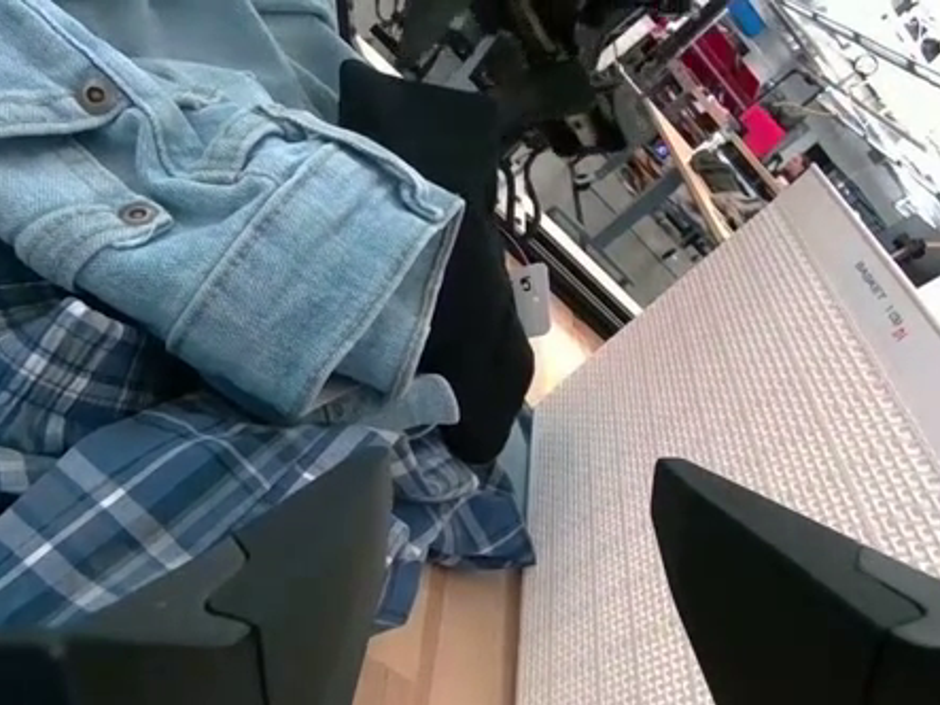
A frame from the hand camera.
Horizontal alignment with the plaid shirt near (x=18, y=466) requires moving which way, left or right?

Left

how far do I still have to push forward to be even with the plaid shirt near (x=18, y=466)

4.0 centimetres

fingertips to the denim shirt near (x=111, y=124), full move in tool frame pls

Left 10.1 centimetres, then up 5.5 centimetres, then forward 9.6 centimetres

